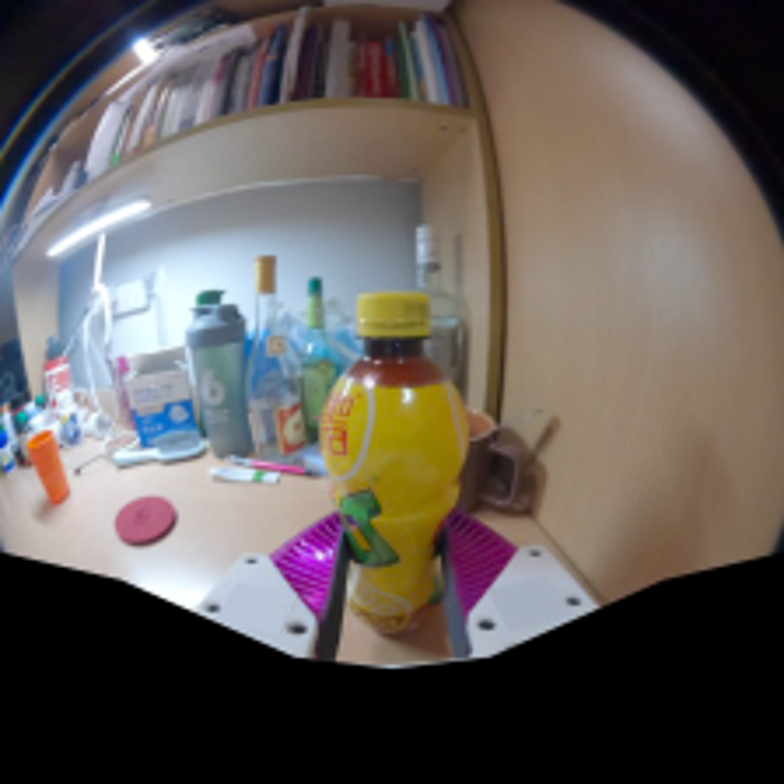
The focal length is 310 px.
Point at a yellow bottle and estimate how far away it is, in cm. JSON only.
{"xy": [393, 425], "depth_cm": 9.3}
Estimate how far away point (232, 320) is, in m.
0.359
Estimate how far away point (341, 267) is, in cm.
64.1
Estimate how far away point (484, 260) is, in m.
0.316
